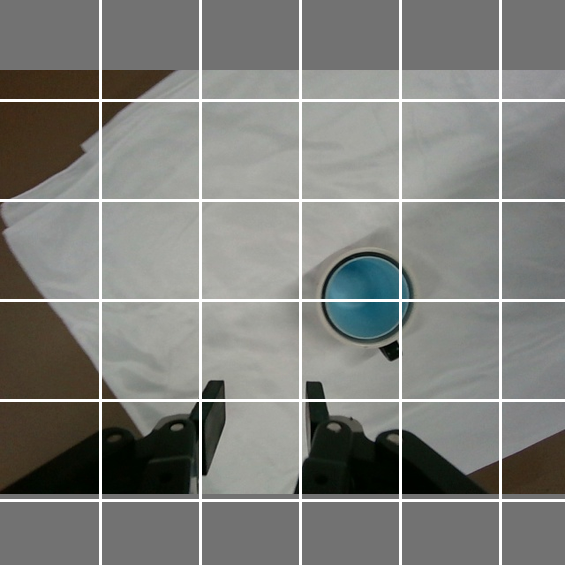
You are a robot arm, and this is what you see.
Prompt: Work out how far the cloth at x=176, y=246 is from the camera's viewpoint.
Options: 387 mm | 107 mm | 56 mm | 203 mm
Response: 387 mm

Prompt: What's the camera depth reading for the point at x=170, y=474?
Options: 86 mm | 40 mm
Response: 86 mm

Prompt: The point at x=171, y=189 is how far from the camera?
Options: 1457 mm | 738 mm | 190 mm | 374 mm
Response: 374 mm

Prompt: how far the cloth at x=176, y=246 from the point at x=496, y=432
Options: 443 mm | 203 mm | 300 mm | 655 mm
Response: 443 mm

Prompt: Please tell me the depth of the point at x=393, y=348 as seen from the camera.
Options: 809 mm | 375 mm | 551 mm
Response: 375 mm

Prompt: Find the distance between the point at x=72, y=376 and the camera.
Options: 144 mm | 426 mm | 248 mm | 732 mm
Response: 426 mm

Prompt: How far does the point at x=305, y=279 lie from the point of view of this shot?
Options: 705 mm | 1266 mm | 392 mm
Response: 392 mm

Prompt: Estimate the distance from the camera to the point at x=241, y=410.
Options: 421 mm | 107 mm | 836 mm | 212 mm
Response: 421 mm

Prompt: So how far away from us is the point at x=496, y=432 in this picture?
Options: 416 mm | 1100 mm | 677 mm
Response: 416 mm

